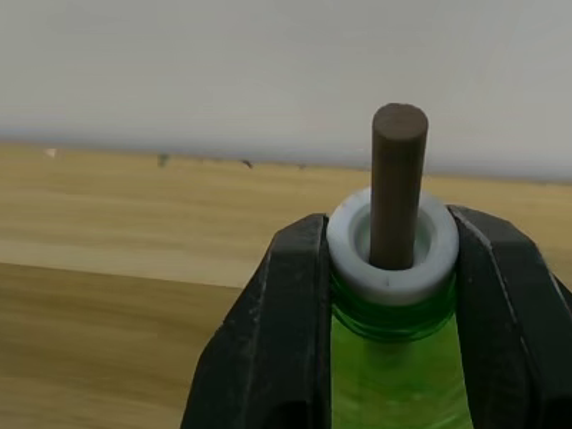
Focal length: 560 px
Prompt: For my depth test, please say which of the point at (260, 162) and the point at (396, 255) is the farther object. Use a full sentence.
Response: Of the point at (260, 162) and the point at (396, 255), the one farther from the camera is the point at (260, 162).

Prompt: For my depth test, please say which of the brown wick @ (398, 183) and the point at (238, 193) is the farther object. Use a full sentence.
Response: Of the brown wick @ (398, 183) and the point at (238, 193), the one farther from the camera is the point at (238, 193).

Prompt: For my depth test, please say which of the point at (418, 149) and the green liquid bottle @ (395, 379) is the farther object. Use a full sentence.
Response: Of the point at (418, 149) and the green liquid bottle @ (395, 379), the one farther from the camera is the green liquid bottle @ (395, 379).

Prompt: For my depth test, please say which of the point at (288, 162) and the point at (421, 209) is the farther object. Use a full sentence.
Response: Of the point at (288, 162) and the point at (421, 209), the one farther from the camera is the point at (288, 162).

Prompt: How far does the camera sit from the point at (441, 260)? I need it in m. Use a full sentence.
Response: Measured from the camera, the point at (441, 260) is 0.082 meters away.

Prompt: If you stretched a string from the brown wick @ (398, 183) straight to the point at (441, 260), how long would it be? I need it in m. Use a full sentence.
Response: A string stretched from the brown wick @ (398, 183) to the point at (441, 260) would measure 0.015 meters.

